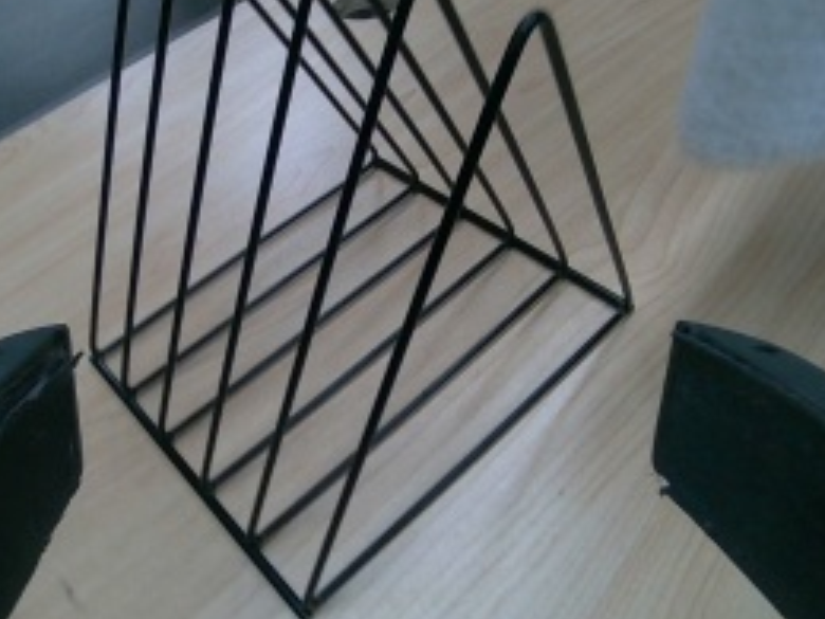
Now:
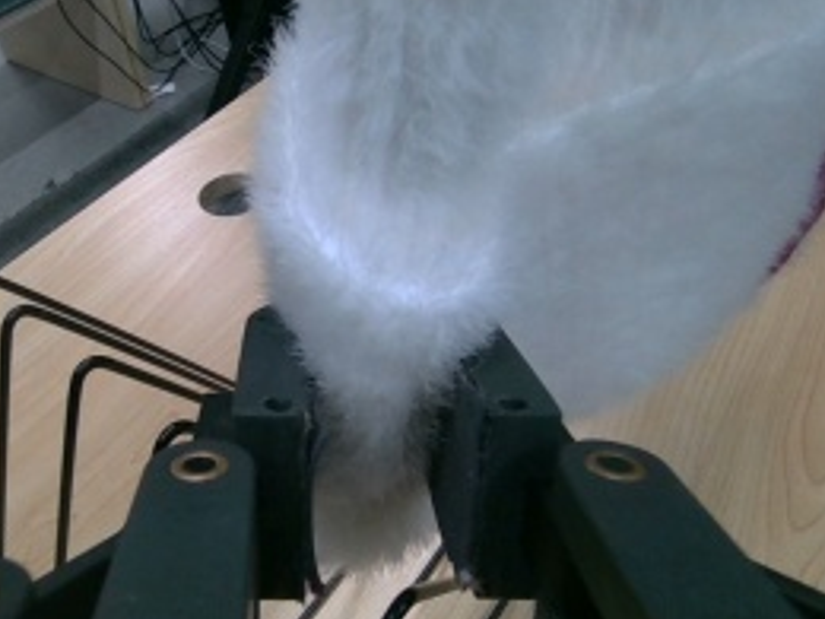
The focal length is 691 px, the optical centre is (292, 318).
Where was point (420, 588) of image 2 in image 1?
[527, 308]
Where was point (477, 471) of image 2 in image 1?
on the gripper
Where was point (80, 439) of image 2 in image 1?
[213, 185]
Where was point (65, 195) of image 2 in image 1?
hidden
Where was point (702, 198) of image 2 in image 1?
out of view
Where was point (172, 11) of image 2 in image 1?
out of view
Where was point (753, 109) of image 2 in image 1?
out of view
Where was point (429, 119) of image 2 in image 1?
out of view
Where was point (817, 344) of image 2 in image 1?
out of view
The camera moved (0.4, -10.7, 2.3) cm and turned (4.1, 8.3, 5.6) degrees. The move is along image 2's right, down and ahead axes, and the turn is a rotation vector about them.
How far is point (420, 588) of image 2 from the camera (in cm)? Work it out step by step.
In image 1: (527, 308)
Lens distortion: small
Corrected for the turn = (527, 308) rotated by (-4.1, -8.3, -5.6) degrees = (420, 340)
Parallax in y = 340 - 588 = -248 px
Pixels from centre = 340 - 318 = 22 px
Depth = (focal length · move down - pixels from centre · move ahead) / parallax = (691 · (-10.7) - 22 · 2.3) / (-248) = (-7393.7 - 50.6) / (-248) = -7444.3 / (-248) = 30.0 cm
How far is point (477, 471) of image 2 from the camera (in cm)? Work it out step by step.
In image 1: it moves with the camera, so can't triangulate
Depth ≈ 7.5 cm
